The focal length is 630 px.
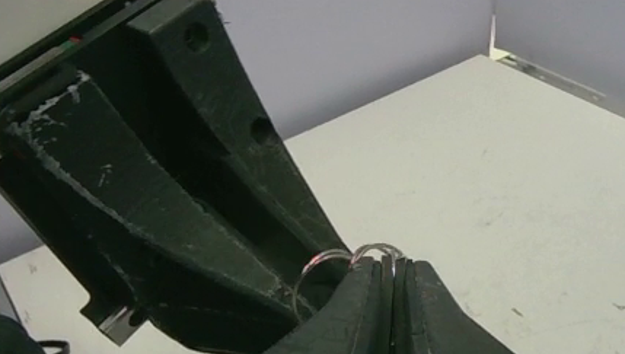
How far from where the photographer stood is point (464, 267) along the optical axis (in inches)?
23.48

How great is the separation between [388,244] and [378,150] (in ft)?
0.568

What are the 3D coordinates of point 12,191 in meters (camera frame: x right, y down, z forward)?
(-0.079, 0.004, 0.181)

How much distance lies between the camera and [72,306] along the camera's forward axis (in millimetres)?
626

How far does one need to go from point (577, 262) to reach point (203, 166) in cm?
49.2

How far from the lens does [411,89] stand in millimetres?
897

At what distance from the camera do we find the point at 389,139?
79.9cm

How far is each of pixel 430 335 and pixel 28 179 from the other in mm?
128

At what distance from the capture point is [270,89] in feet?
2.639

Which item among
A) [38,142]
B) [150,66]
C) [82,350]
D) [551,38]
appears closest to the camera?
[38,142]

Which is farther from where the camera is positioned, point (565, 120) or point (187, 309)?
point (565, 120)

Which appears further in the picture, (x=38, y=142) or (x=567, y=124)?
(x=567, y=124)

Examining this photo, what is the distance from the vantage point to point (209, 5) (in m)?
0.180

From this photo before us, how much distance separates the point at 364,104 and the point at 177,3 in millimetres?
736

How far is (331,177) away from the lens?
2.458 feet

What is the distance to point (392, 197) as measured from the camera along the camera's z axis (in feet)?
2.295

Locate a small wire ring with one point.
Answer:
(372, 254)

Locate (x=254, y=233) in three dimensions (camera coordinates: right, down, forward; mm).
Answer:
(-16, 17, 191)
